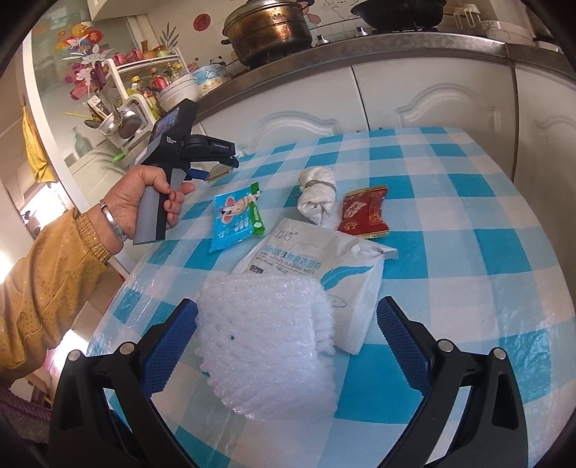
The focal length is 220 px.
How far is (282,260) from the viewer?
20.4 centimetres

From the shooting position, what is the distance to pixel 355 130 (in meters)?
0.442

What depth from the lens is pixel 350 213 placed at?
22.2 centimetres

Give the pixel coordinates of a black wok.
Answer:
[396,9]

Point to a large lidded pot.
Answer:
[270, 26]

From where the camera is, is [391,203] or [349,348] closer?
[349,348]

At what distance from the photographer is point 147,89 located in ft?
1.794

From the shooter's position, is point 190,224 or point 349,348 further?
point 190,224

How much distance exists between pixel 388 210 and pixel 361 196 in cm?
3.3

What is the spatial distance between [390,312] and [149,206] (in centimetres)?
25.5

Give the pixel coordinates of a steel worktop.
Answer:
(360, 50)

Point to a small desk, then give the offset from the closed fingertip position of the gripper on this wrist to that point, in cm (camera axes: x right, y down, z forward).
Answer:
[468, 215], offset (18.5, -6.0, 4.5)

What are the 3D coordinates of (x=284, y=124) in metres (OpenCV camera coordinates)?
(-0.011, -0.268, 0.475)

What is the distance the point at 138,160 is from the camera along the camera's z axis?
229mm

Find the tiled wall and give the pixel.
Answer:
(334, 5)

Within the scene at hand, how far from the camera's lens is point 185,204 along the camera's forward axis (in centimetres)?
45.2

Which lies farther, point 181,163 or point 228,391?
point 181,163

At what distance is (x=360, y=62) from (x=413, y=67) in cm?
11.3

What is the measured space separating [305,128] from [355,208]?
0.340 metres

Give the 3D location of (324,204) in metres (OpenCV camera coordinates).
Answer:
(0.036, -0.035, 0.225)

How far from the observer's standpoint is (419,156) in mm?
285

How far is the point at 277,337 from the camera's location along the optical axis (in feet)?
0.341
